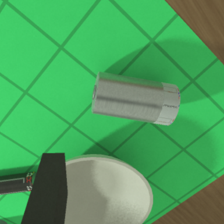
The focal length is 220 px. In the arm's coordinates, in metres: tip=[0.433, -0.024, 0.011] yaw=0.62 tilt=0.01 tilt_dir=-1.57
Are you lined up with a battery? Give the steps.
Battery: at (135, 99)
Where the gripper would land: (130, 108)
Offset right in the picture ≈ 0.002 m
Offset up in the picture ≈ 0.007 m
Picture right, in the arm's axes = (cos(yaw), sin(yaw)) = (cos(0.62), sin(0.62)) = (0.814, 0.581)
Picture up, in the arm's axes = (-sin(yaw), cos(yaw)) = (-0.581, 0.814)
Move = offset right · picture right + offset up · picture up = 0.002 · (0.814, 0.581) + 0.007 · (-0.581, 0.814) = (-0.002, 0.007) m
Target = tip + move = (0.433, -0.024) + (-0.002, 0.007) = (0.431, -0.017) m
Length of the move = √((-0.002)² + 0.007²) = 0.007 m
Lined up (within 0.02 m)? 0.007 < 0.02, so yes
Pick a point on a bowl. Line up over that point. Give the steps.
Bowl: at (104, 198)
Where the gripper would land: (130, 108)
Offset right in the picture ≈ -0.016 m
Offset up in the picture ≈ -0.124 m
Picture right, in the arm's axes = (cos(yaw), sin(yaw)) = (cos(0.62), sin(0.62)) = (0.814, 0.581)
Picture up, in the arm's axes = (-sin(yaw), cos(yaw)) = (-0.581, 0.814)
Move = offset right · picture right + offset up · picture up = -0.016 · (0.814, 0.581) + (-0.124) · (-0.581, 0.814) = (0.059, -0.110) m
Target = tip + move = (0.433, -0.024) + (0.059, -0.110) = (0.492, -0.134) m
Length of the move = √(0.059² + (-0.110)²) = 0.125 m
Lined up before the move (within 0.02 m)? 0.125 ≥ 0.02, so no
